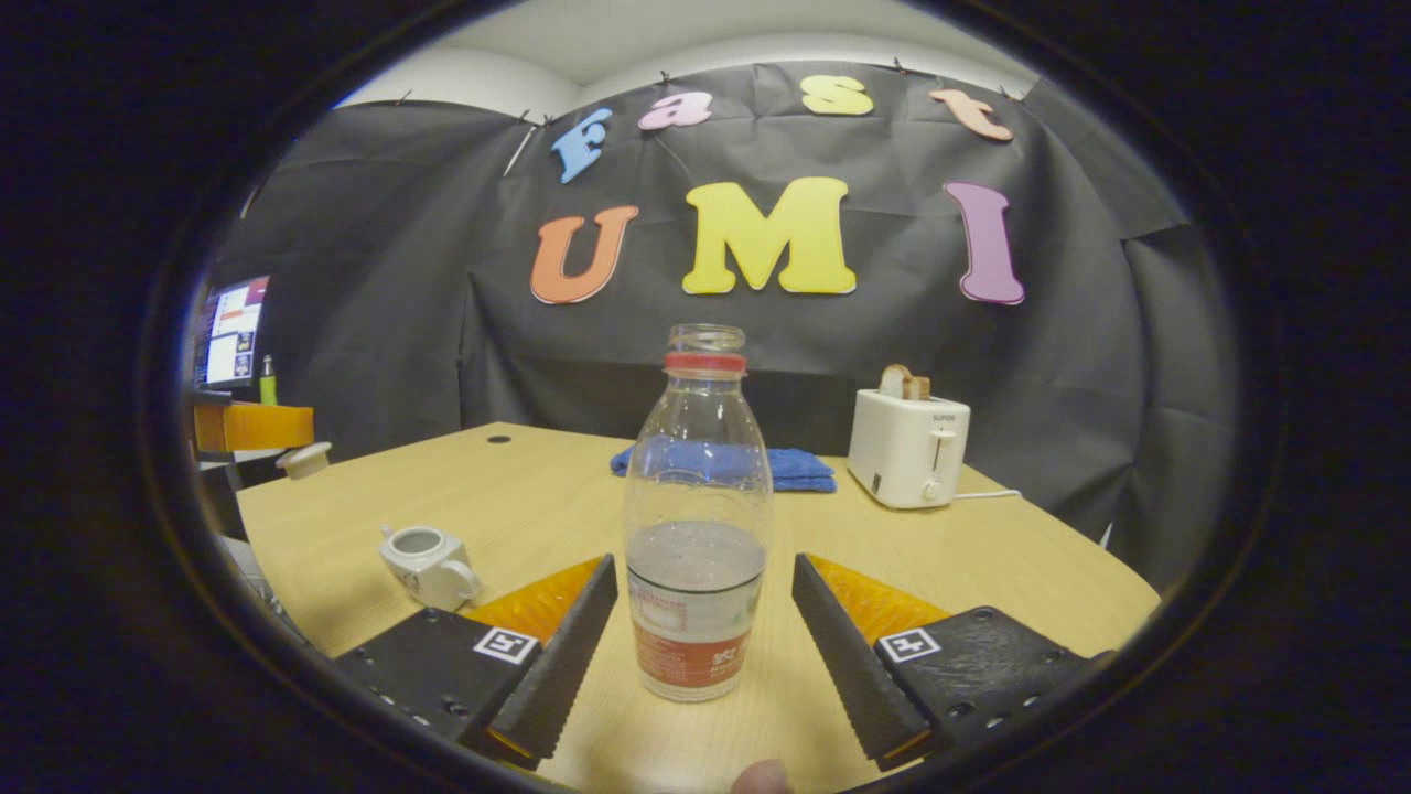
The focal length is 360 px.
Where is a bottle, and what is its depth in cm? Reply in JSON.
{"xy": [698, 511], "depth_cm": 12.7}
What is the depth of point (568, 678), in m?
0.073
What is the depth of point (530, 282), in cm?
90.1
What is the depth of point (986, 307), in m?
0.533
